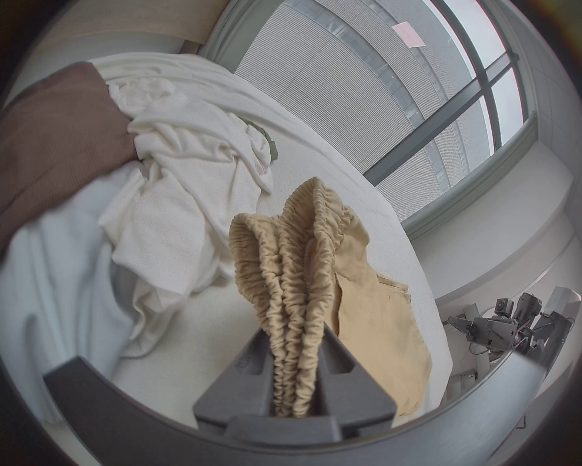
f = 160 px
Based on this photo, what's the distance between the surface at [229, 261] and the surface at [278, 211]? [centimetres] 11.1 centimetres
If you measured from the camera, would the surface at [295, 119] or the surface at [218, 352] be closer? the surface at [218, 352]
Estimate the camera's range to the surface at [229, 261]. [centimetres] 12.2 centimetres
How far away from the viewer does the surface at [203, 115] sit? [centimetres] 12.7 centimetres
